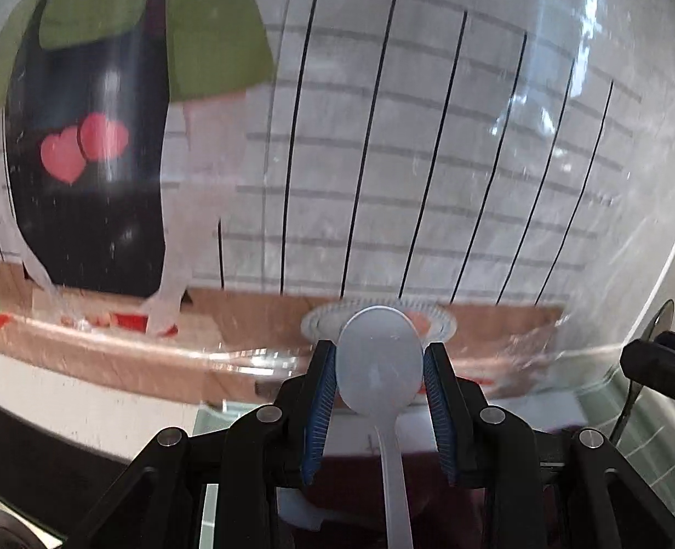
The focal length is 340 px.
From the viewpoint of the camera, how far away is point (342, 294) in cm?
22.8

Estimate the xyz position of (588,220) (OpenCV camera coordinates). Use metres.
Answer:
(0.193, -0.041, 0.206)

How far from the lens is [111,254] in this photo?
0.20m

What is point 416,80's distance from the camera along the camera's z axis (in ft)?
0.52

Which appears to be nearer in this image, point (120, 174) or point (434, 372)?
point (434, 372)

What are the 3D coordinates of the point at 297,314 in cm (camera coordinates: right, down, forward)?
(-2.8, 2.8, 23.5)

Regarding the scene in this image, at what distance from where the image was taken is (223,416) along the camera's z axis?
255mm

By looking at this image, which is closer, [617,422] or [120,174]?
[120,174]

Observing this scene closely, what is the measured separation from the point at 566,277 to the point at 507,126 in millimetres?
144

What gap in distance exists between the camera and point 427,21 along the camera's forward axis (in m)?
0.14

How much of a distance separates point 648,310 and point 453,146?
1.059ft

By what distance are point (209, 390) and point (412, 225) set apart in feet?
0.68

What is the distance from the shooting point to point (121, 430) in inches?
8.73

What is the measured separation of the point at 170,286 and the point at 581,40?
1.071 feet

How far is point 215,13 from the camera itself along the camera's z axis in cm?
13.1

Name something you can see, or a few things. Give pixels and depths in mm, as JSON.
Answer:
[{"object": "white plastic spoon", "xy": [381, 368], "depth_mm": 131}]

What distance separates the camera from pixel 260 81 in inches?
6.08

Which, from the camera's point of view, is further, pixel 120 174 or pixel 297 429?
pixel 120 174
